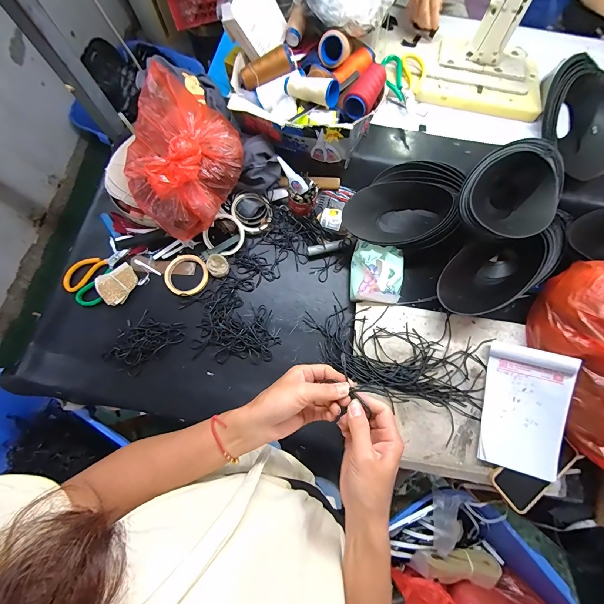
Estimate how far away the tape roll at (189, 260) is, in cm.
66.1
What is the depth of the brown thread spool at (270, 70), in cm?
58.1
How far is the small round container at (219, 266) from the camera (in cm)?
65.7
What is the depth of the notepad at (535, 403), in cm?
54.4
